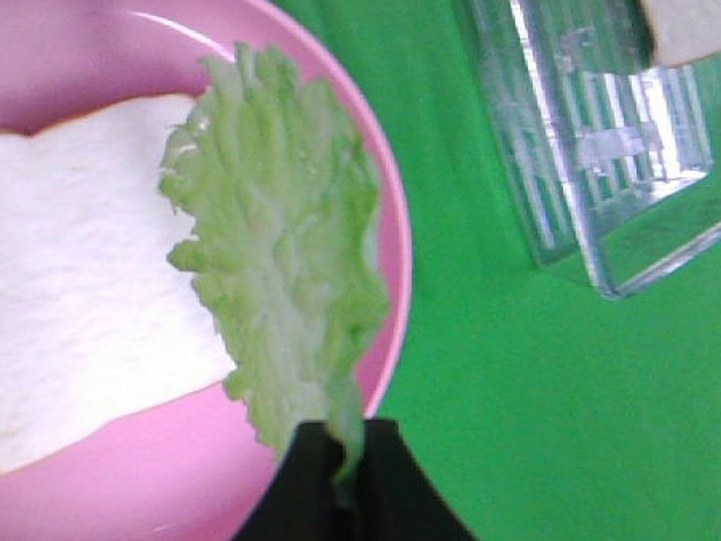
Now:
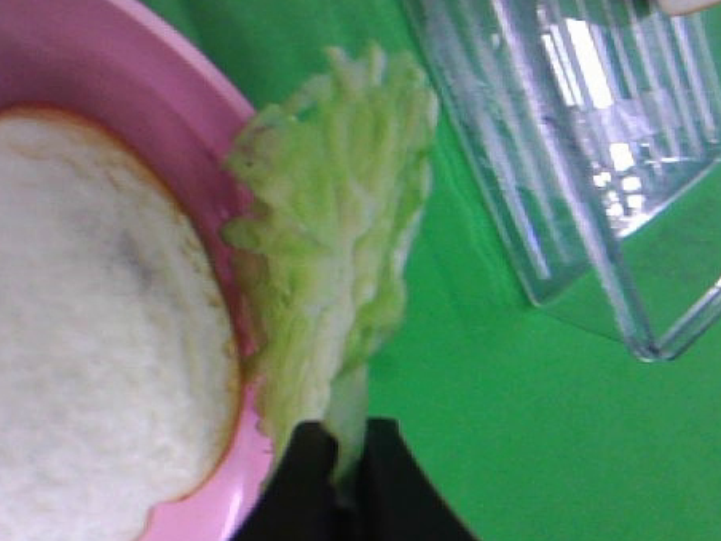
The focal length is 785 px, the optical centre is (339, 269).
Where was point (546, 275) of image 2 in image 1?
[551, 245]
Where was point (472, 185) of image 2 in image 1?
[505, 174]
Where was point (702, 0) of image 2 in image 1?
[687, 57]
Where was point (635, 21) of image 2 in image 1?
[639, 70]
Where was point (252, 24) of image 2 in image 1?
[368, 53]
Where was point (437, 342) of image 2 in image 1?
[470, 280]
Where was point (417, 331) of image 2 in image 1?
[456, 270]
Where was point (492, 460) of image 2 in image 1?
[502, 372]
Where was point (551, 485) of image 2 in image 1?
[545, 400]
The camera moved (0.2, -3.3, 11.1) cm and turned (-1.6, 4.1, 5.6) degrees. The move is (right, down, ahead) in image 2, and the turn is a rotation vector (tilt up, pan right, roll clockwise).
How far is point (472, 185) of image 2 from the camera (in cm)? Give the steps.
Match in image 1: (505, 174)
Lens distortion: small
Corrected for the turn = (505, 174) rotated by (1.6, -4.1, -5.6) degrees = (437, 140)
Parallax in y = 140 - 185 = -45 px
Pixels from centre = 140 - 269 = -129 px
Depth = (focal length × move down - pixels from centre × move ahead) / parallax = (785 × (-3.3) - (-129) × 11.1) / (-45) = (-2590.5 - (-1431.9)) / (-45) = -1158.6 / (-45) = 25.7 cm
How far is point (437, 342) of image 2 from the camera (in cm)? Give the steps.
Match in image 1: (470, 280)
Lens distortion: small
Corrected for the turn = (470, 280) rotated by (1.6, -4.1, -5.6) degrees = (412, 248)
Parallax in y = 248 - 342 = -94 px
Pixels from centre = 248 - 269 = -21 px
Depth = (focal length × move down - pixels from centre × move ahead) / parallax = (785 × (-3.3) - (-21) × 11.1) / (-94) = (-2590.5 - (-233.1)) / (-94) = -2357.4 / (-94) = 25.1 cm
